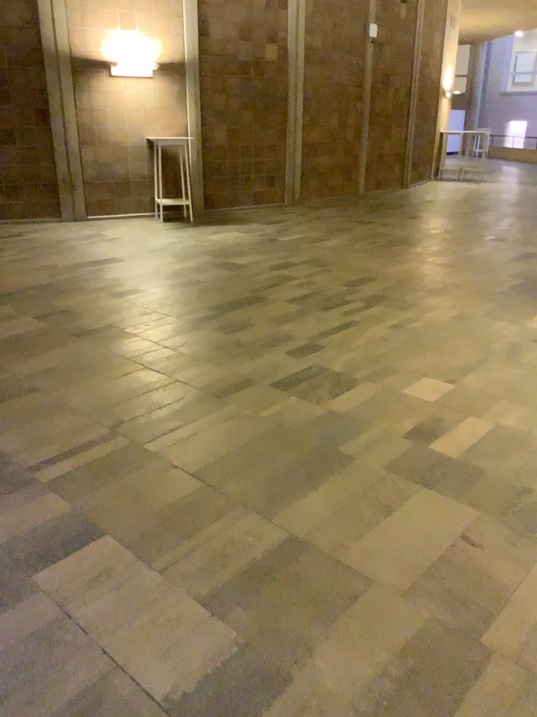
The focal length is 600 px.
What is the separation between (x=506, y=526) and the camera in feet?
7.26

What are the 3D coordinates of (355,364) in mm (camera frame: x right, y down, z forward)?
(545, 83, 3691)

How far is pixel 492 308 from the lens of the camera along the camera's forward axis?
477cm

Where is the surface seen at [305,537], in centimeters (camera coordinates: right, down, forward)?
(14, 68, 216)

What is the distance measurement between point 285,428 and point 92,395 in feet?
3.66

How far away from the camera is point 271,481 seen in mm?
2510

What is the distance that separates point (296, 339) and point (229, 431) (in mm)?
1350

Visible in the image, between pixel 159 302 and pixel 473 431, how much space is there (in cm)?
287

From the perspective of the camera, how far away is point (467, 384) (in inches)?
135

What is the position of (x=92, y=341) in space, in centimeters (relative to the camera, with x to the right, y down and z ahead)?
(-119, -6, 403)

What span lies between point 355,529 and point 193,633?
723 mm

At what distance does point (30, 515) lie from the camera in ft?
7.51

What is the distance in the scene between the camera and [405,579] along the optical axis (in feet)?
6.44

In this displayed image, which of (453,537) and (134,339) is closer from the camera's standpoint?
(453,537)

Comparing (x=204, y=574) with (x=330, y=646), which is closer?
(x=330, y=646)

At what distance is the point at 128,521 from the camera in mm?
2246

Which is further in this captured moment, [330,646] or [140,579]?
[140,579]

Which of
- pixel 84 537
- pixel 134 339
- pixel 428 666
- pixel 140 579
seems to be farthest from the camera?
pixel 134 339

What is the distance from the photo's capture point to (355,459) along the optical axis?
2670 millimetres

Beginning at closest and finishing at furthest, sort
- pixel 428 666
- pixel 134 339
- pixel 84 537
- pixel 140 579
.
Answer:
1. pixel 428 666
2. pixel 140 579
3. pixel 84 537
4. pixel 134 339

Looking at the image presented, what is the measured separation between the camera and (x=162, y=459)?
2.67 meters

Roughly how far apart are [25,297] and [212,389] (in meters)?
2.42

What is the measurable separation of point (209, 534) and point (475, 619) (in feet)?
3.06
